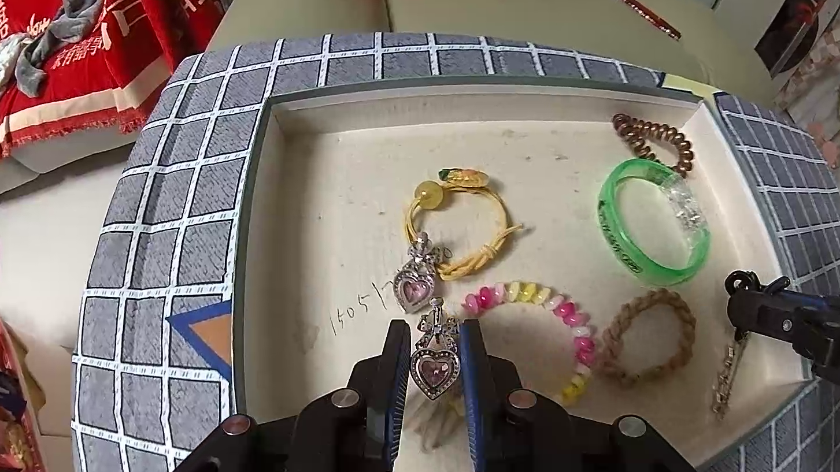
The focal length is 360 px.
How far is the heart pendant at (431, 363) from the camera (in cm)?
14.0
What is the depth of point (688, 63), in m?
0.403
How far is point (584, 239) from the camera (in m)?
0.170
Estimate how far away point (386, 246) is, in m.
0.163
